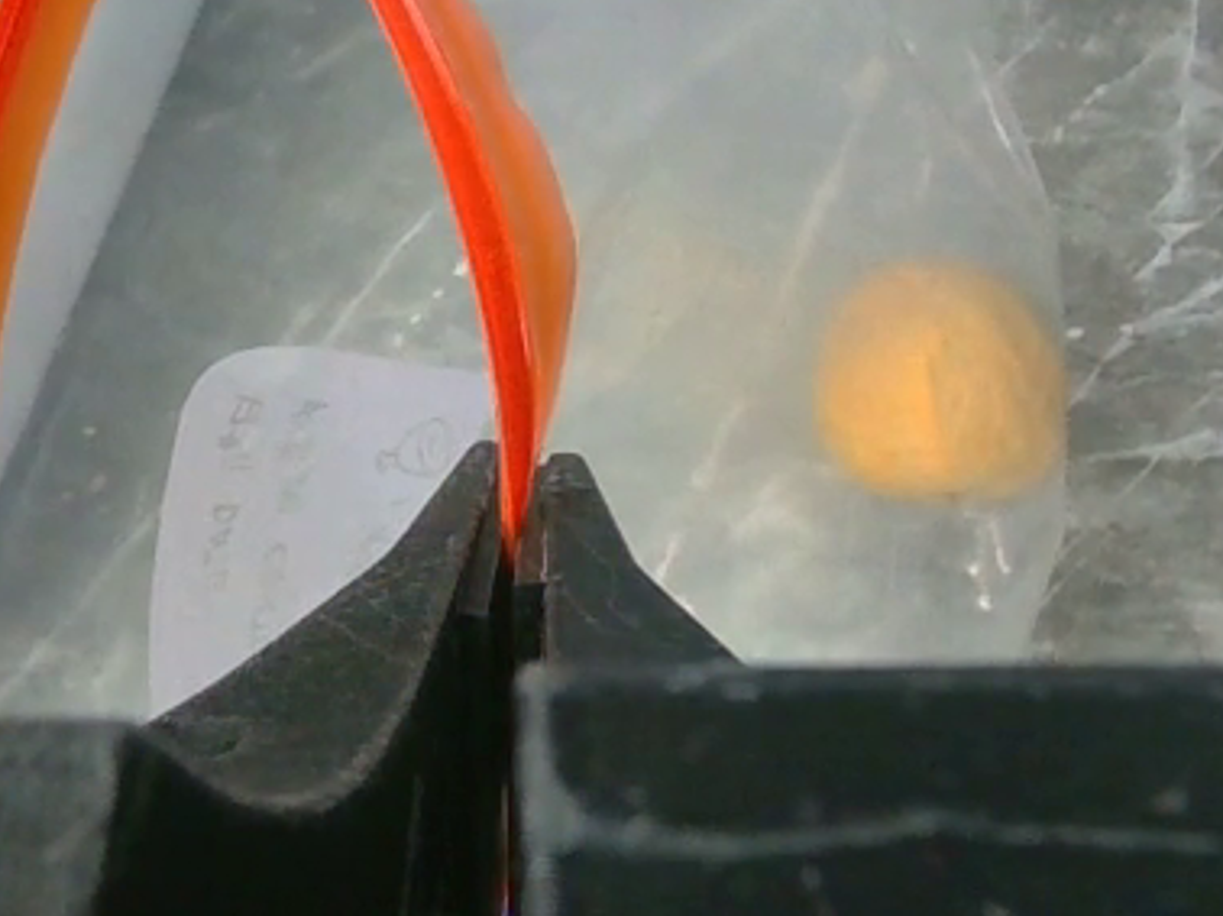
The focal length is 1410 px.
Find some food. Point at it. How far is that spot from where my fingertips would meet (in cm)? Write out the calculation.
Where the fingertips would meet: at (523, 484), depth: about 14.9 cm
Food: at (939, 354), depth: about 37.4 cm
Forward = object depth - fingertip depth = 37.4 - 14.9 = 22.5 cm
Right of the fingertips: about 10.2 cm
Down from the fingertips: about -0.6 cm
Total distance = sqrt(forward^2 + right^2 + down^2) = sqrt(22.5^2 + 10.2^2 + (-0.6)^2) = 24.7 cm
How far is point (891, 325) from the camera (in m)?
0.384
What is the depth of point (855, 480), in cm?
38.1
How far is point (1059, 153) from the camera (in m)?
0.392
